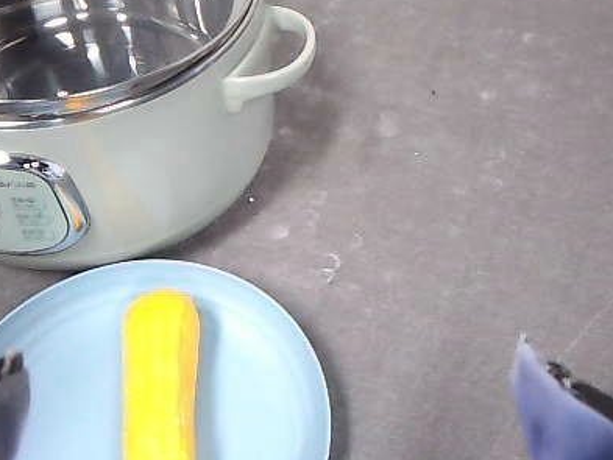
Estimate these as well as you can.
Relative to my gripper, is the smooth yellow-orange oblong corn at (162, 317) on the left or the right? Left
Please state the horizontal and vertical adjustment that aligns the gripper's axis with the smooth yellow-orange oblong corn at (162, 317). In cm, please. 6.0 cm to the left, 10.2 cm down
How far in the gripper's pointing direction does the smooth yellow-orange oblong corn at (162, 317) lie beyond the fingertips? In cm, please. 21.6 cm
